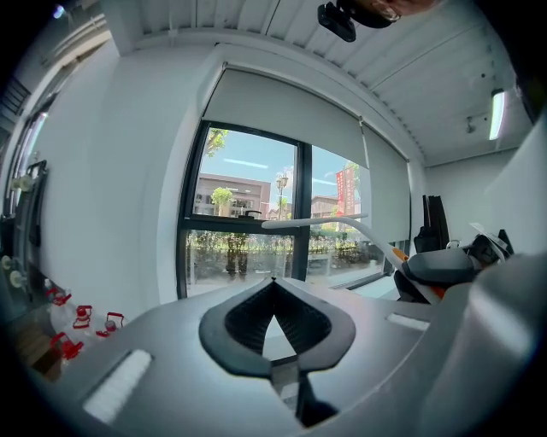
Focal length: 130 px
- farther one between the spot at pixel (314, 235) and the spot at pixel (175, 242): The spot at pixel (314, 235)
- distance between the spot at pixel (314, 235) and the spot at pixel (228, 281): 0.768 m
- closest between the spot at pixel (169, 294) and the spot at pixel (317, 122): The spot at pixel (169, 294)
- the spot at pixel (313, 156) depth from viewpoint: 1.045 m
- the spot at pixel (295, 265) camera range: 0.972 m
